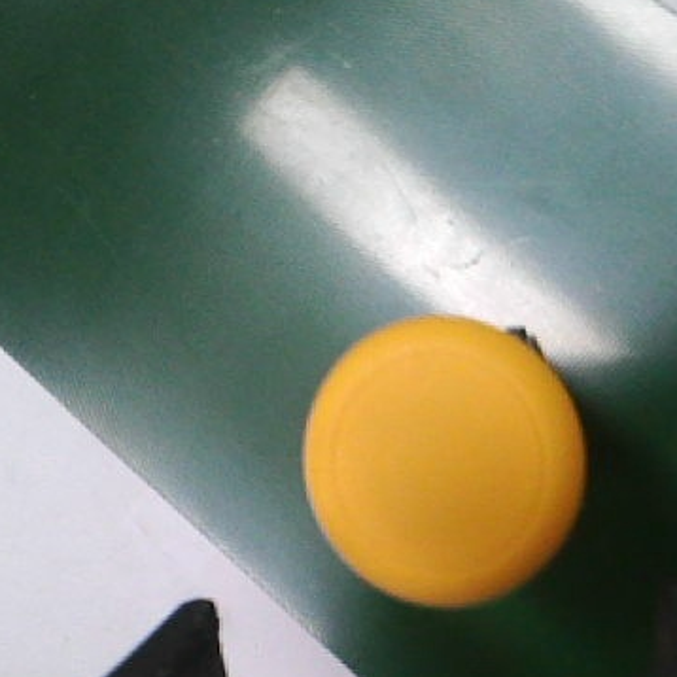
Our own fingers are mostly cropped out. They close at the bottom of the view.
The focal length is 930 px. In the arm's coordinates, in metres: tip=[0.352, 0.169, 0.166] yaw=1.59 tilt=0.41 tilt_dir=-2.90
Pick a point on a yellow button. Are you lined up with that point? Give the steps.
Yellow button: pixel (445, 449)
Going straight down, the gripper lands at: (487, 576)
Offset right in the picture ≈ 0.000 m
Offset up in the picture ≈ 0.027 m
Picture right, in the arm's axes = (cos(yaw), sin(yaw)) = (cos(1.59), sin(1.59)) = (-0.019, 1.000)
Picture up, in the arm's axes = (-sin(yaw), cos(yaw)) = (-1.000, -0.019)
Move = offset right × picture right + offset up × picture up = 0.000 × (-0.019, 1.000) + 0.027 × (-1.000, -0.019) = (-0.027, -0.001) m
New position = tip + move = (0.352, 0.169) + (-0.027, -0.001) = (0.325, 0.168) m
Length of the move = √((-0.027)² + (-0.001)²) = 0.027 m
Lined up (within 0.02 m)? 0.027 ≥ 0.02, so no
